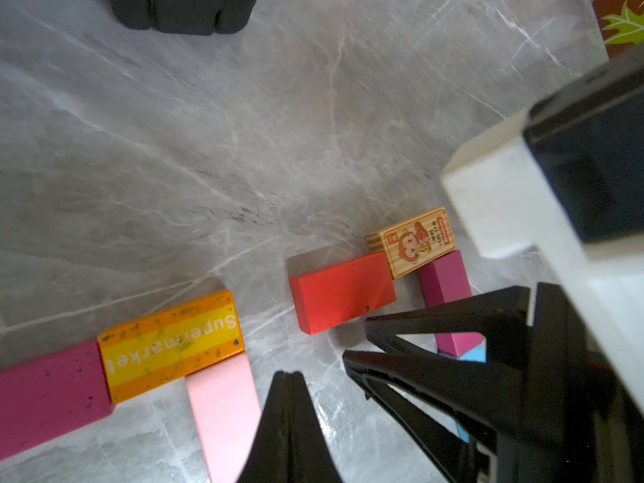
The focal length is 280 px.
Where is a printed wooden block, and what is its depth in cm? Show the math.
Location: (416, 240)
Edge pixels: (403, 221), (421, 265)
Apparent size = √((421 − 403)² + (265 − 221)²) = 48 px
Real size ≈ 2.9 cm
Depth = focal length × real size / apparent size = 280 × 2.9 / 48 = 16.9 cm
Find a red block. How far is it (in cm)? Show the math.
Location: (339, 292)
Edge pixels: (335, 265), (351, 318)
Apparent size = √((351 − 335)² + (318 − 265)²) = 55 px
Real size ≈ 3.0 cm
Depth = focal length × real size / apparent size = 280 × 3.0 / 55 = 15.3 cm
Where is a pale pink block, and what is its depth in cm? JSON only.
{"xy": [223, 397], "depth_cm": 12.9}
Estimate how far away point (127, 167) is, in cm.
14.0
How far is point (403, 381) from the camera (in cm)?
12.1
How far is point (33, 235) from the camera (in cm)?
12.3
